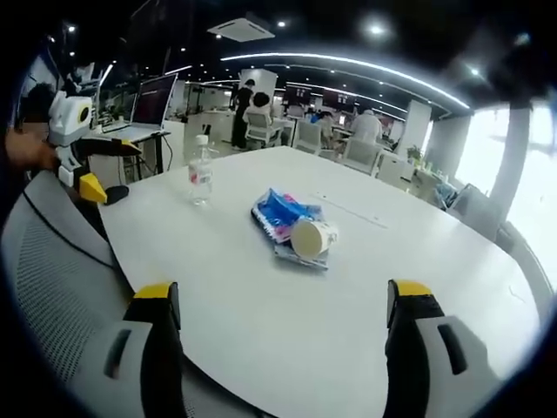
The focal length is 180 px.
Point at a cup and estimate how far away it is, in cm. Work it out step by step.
Location: (312, 237)
Opposite edges: (310, 258), (316, 221)
Size in pixels = sqrt((316 - 310)^2 + (258 - 221)^2) = 37 px
Actual size: about 6.8 cm
Distance = focal length * actual size / size in pixels = 180 * 6.8 / 37 = 33.1 cm
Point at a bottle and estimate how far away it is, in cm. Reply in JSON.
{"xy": [200, 169], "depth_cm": 40.0}
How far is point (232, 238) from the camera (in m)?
0.375
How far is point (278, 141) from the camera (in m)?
3.343
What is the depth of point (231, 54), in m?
3.842
